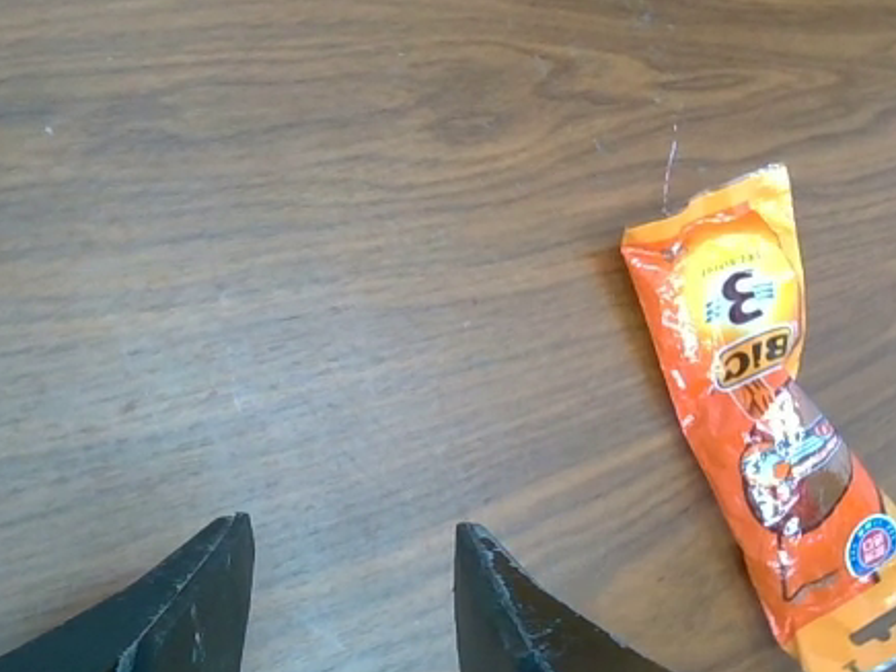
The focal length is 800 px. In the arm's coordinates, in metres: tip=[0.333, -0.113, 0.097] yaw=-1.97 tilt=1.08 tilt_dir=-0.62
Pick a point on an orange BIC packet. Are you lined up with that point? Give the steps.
Orange BIC packet: at (855, 592)
Where the gripper would land, going straight down: (248, 550)
Offset right in the image ~ 0.221 m
Offset up in the image ~ -0.014 m
Image right, in the arm's axes = (cos(yaw), sin(yaw)) = (cos(-1.97), sin(-1.97)) = (-0.389, -0.921)
Image up, in the arm's axes = (-sin(yaw), cos(yaw)) = (0.921, -0.389)
Move = offset right * image right + offset up * image up = 0.221 * (-0.389, -0.921) + (-0.014) * (0.921, -0.389) = (-0.099, -0.198) m
New position = tip + move = (0.333, -0.113) + (-0.099, -0.198) = (0.234, -0.311) m
Length of the move = sqrt((-0.099)**2 + (-0.198)**2) = 0.221 m
Lined up (within 0.02 m)? 0.221 >= 0.02, so no
